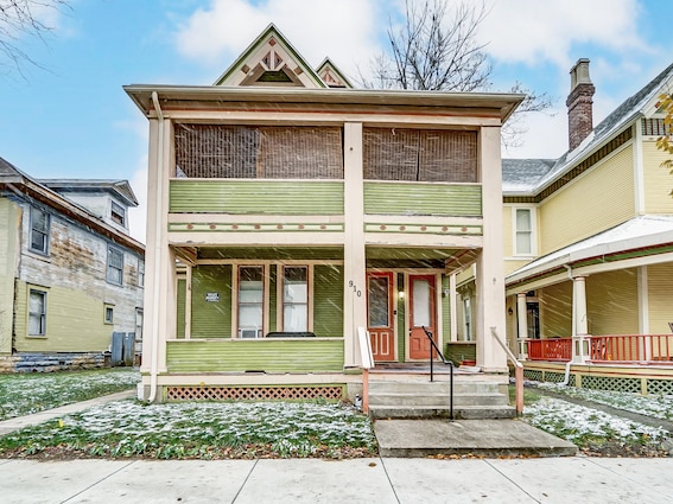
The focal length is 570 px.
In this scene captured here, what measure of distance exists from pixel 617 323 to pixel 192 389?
10.7 metres

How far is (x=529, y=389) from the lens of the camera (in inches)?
508

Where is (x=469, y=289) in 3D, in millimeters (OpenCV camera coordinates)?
(4864, 1388, 20849)

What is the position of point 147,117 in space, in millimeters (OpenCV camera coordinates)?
(-3556, -2530, 10909)

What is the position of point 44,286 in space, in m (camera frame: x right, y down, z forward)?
(-9.18, 1.08, 18.29)

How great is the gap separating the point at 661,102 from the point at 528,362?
35.9 feet

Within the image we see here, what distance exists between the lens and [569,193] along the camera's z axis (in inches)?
700

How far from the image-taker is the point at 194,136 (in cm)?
1133

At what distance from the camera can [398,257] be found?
522 inches

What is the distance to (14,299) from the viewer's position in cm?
1665

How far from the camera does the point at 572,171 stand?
57.6 feet

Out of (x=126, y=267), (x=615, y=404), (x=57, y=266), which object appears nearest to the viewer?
(x=615, y=404)

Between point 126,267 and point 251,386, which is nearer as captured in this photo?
point 251,386

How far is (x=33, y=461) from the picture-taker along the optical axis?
6.32m

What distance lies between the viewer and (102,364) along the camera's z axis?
2243 centimetres

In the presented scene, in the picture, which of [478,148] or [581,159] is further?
[581,159]

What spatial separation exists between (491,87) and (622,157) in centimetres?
857

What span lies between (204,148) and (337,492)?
7966 mm

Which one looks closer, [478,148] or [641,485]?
[641,485]

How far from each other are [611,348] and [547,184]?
7231 mm

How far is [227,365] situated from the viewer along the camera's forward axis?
10.4 m

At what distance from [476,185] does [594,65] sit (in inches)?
474

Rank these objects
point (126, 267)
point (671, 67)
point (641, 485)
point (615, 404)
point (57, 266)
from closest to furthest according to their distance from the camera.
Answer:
point (641, 485) → point (615, 404) → point (671, 67) → point (57, 266) → point (126, 267)
